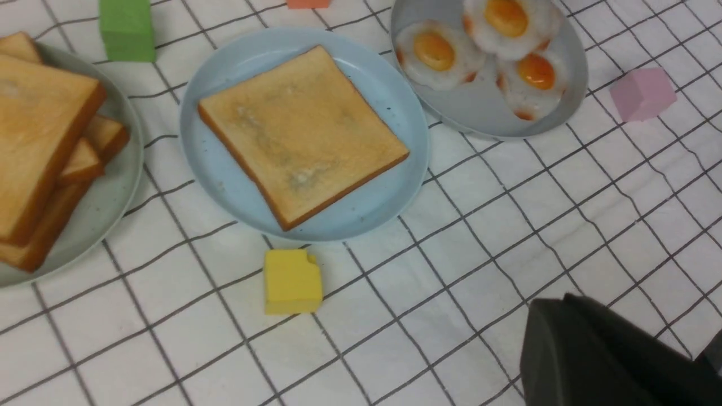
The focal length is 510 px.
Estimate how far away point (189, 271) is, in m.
0.34
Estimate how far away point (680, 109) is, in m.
0.50
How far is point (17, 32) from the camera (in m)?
0.35
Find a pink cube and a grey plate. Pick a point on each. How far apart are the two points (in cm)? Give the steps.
Pink cube: at (643, 92), depth ≈ 45.5 cm
Grey plate: at (470, 107), depth ≈ 44.6 cm
Offset in the image plane ≈ 15.6 cm
Depth offset = 45.5 - 44.6 = 0.9 cm
Straight-line distance = sqrt(offset in the image plane^2 + depth offset^2) = sqrt(15.6^2 + 0.9^2) = 15.6 cm
